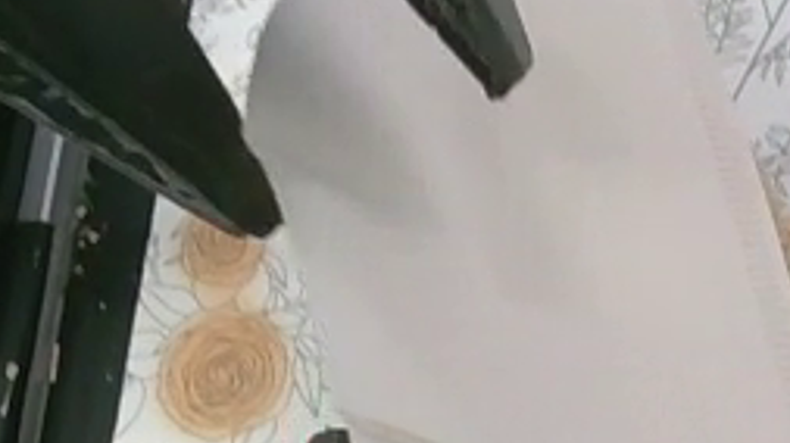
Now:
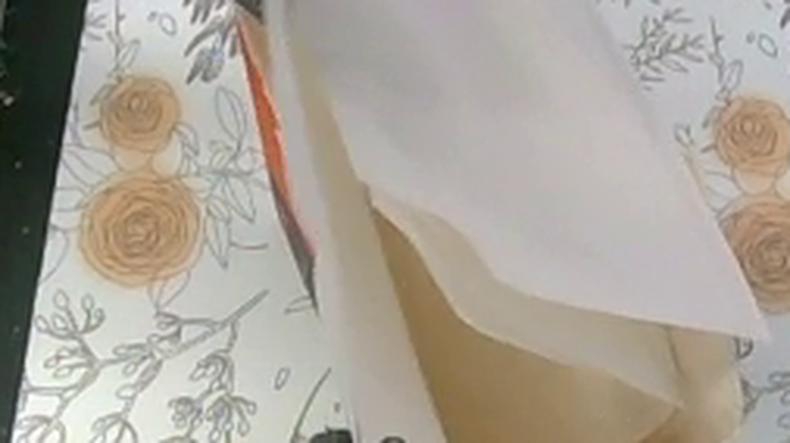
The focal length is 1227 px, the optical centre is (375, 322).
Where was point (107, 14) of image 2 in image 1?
hidden
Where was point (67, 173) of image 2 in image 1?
[145, 314]
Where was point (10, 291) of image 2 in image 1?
out of view
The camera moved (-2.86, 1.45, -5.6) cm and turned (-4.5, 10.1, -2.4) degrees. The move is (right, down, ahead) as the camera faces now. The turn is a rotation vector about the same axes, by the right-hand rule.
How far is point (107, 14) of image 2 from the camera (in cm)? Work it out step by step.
Same point in image 1: hidden, so can't triangulate
Depth ≈ 41.6 cm
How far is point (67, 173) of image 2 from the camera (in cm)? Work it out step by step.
Same point in image 1: (145, 314)
Lens distortion: small
Without the rotation = (145, 314) rotated by (4.5, -10.1, 2.4) degrees = (-88, 199)
Parallax in x = -88 - 67 = -155 px
Pixels from centre = -88 - 375 = -463 px
Depth = (focal length · move right - pixels from centre · move ahead) / parallax = (1227 · (-2.86) - (-463) · (-5.6)) / (-155) = (-3509.22 - 2592.8) / (-155) = -6102.02 / (-155) = 39.4 cm
